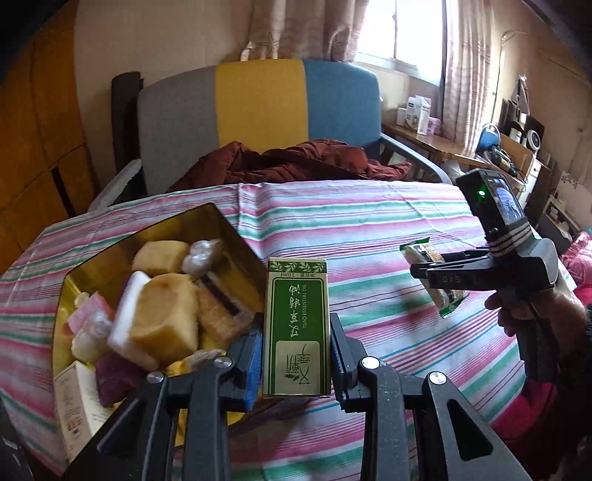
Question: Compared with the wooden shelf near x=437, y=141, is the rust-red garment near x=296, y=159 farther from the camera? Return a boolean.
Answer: False

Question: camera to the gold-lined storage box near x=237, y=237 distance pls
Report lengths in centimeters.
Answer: Around 25.8 centimeters.

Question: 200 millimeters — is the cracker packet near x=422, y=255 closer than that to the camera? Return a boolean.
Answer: False

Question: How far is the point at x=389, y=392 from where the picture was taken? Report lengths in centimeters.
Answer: The camera is 5.8 centimeters from the point at x=389, y=392.

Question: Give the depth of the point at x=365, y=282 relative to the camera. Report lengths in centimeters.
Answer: It's about 27.7 centimeters away.

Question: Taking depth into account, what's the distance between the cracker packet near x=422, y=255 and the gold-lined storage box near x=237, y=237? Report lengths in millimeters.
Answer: That's roughly 229 millimeters.

